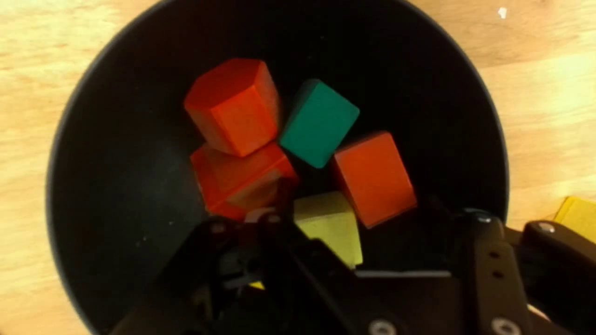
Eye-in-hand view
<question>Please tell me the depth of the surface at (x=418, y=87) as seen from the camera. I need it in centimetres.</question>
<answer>Roughly 15.1 centimetres.</answer>
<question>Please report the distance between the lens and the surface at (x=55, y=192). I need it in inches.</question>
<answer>I'd estimate 4.3 inches.</answer>
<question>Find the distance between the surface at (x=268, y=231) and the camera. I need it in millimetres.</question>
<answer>Depth: 113 millimetres.</answer>
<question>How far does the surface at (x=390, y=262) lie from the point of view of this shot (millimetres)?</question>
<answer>The surface at (x=390, y=262) sits about 172 millimetres away.</answer>
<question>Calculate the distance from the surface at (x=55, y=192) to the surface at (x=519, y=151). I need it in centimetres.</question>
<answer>Around 23.5 centimetres, point to point.</answer>
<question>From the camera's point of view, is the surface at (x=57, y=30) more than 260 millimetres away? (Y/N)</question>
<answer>N</answer>
